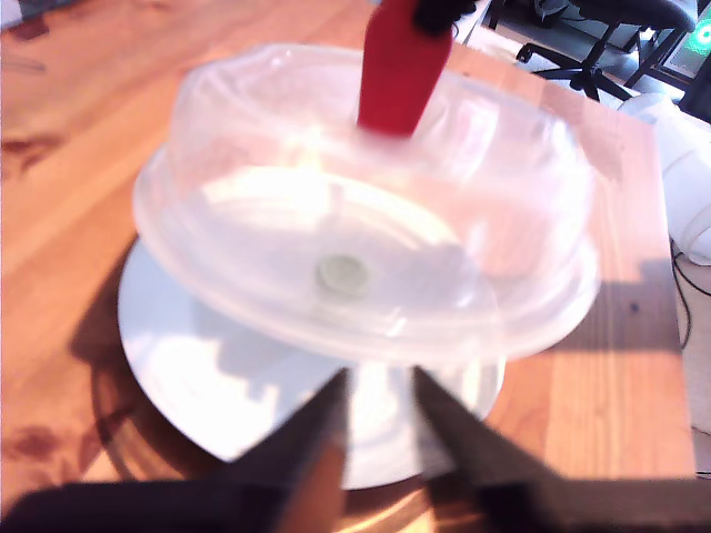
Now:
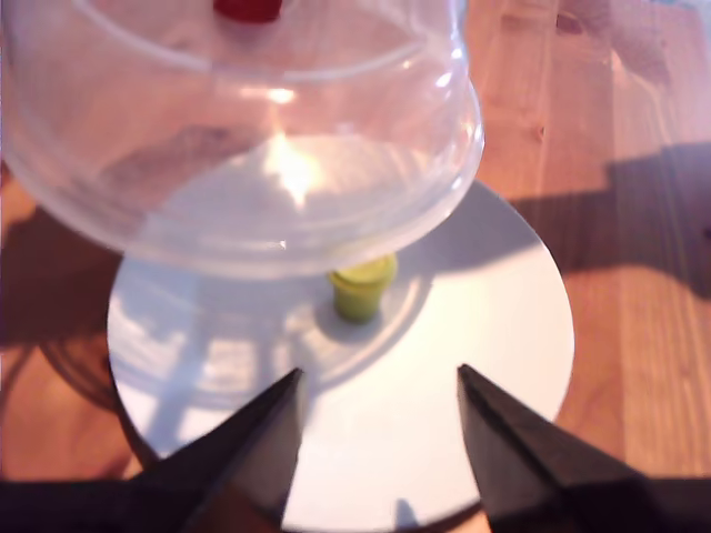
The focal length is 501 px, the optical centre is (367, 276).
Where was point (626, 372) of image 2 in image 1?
[553, 404]
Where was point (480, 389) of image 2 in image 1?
on the gripper
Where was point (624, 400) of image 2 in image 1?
[549, 425]
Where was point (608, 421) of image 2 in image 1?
[533, 439]
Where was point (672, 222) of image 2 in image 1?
[606, 293]
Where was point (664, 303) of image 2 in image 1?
[591, 356]
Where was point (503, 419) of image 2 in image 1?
on the gripper
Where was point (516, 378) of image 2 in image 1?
[467, 390]
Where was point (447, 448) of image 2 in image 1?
[405, 435]
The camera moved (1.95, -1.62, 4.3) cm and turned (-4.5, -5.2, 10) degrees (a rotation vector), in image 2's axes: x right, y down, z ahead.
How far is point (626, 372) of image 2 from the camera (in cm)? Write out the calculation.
Match in image 1: (553, 404)
Lens distortion: small
Without the rotation = (553, 404) rotated by (4.5, 5.2, -10) degrees = (620, 328)
Parallax in y = 328 - 372 = -44 px
Pixels from centre = 328 - 276 = 52 px
Depth = (focal length * move down - pixels from centre * move ahead) / parallax = (501 * (-1.62) - 52 * 4.3) / (-44) = (-811.62 - 223.6) / (-44) = -1035.22 / (-44) = 23.5 cm
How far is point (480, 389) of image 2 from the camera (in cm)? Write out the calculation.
Match in image 1: it moves with the camera, so can't triangulate
Depth ~ 11.5 cm
